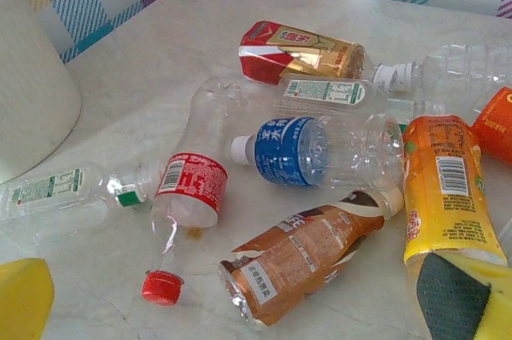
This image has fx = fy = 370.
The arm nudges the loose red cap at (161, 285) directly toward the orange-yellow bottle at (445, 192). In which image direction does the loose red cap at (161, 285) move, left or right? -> Right.
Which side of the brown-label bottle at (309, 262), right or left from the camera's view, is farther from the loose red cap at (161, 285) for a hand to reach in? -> Right.
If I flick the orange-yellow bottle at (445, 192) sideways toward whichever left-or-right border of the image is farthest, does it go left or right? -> Left.
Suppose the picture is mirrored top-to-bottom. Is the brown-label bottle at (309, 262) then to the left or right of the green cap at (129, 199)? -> Right.
